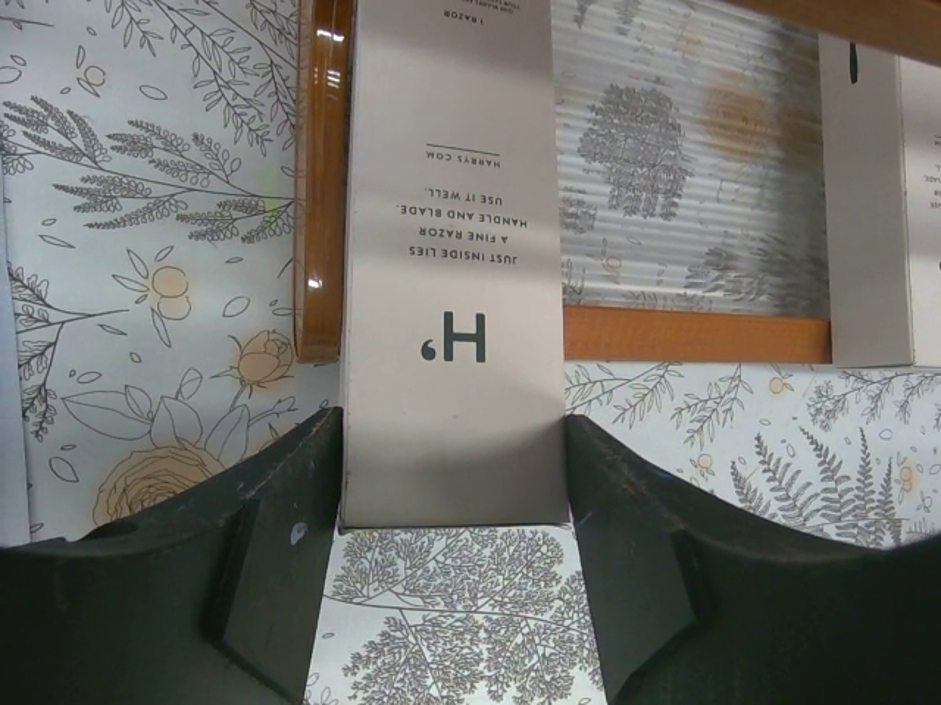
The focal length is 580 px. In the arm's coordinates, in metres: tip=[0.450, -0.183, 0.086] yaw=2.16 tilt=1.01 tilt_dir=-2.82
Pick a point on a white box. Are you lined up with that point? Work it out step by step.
White box: pixel (456, 444)
Where the gripper would land if it went straight down: (453, 427)
Error right in the image ≈ -0.006 m
Error up in the image ≈ -0.003 m
Image right, in the arm's axes = (cos(yaw), sin(yaw)) = (cos(2.16), sin(2.16)) = (-0.556, 0.831)
Image up, in the arm's axes = (-sin(yaw), cos(yaw)) = (-0.831, -0.556)
Move = error right × image right + error up × image up = -0.006 × (-0.556, 0.831) + (-0.003) × (-0.831, -0.556) = (0.006, -0.003) m
Goal = tip + move = (0.450, -0.183) + (0.006, -0.003) = (0.456, -0.186) m
Distance to move = √(0.006² + (-0.003)²) = 0.007 m
Lined up (within 0.02 m)? 0.007 < 0.02, so yes
